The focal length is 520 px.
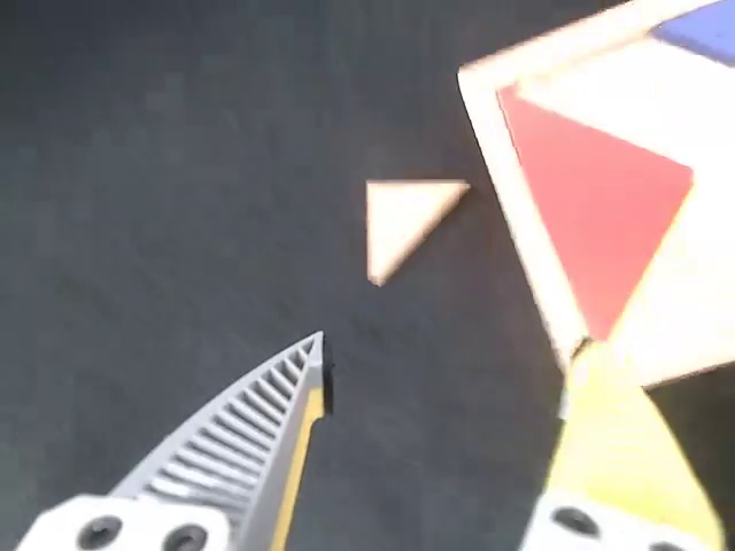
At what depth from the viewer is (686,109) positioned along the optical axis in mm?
170

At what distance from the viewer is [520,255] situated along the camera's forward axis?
18.3 centimetres

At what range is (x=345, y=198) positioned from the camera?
193 mm

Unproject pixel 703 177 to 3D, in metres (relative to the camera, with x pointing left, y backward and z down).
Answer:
(-0.113, -0.170, -0.030)

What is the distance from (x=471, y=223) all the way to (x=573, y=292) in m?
0.04

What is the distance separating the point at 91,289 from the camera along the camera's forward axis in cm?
21.6

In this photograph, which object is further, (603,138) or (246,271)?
(246,271)

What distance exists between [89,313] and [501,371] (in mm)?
166

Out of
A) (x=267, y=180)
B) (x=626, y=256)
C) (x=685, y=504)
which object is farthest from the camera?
(x=267, y=180)

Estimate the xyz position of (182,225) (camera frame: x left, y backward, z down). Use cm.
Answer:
(6.8, -20.6, -1.7)

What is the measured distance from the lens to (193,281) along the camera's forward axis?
20.7 cm

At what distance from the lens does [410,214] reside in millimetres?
189

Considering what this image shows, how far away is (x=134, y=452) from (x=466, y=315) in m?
0.15

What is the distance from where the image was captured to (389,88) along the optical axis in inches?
7.38

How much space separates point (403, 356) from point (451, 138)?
0.08m

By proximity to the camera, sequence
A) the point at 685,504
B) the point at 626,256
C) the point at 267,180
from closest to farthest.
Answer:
the point at 685,504, the point at 626,256, the point at 267,180

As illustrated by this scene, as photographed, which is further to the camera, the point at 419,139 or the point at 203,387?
the point at 203,387

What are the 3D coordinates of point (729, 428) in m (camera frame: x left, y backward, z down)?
(-0.126, -0.175, 0.054)

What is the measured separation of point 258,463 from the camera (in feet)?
0.29

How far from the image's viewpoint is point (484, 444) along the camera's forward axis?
190mm

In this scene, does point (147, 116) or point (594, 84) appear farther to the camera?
point (147, 116)

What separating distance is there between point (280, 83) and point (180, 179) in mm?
54

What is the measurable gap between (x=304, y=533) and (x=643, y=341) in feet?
0.47
